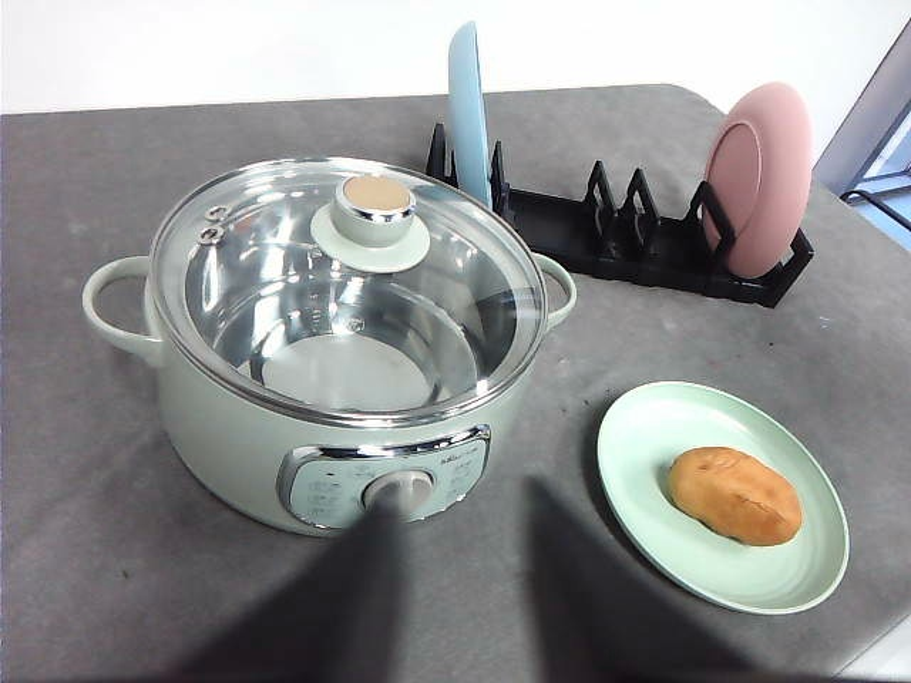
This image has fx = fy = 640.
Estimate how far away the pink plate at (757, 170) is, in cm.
63.7
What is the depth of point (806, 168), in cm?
58.8
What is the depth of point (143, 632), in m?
0.36
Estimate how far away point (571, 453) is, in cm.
52.2
